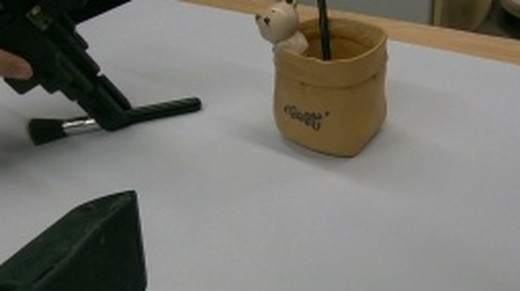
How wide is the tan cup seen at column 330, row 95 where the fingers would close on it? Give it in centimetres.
8

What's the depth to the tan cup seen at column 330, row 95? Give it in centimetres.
29

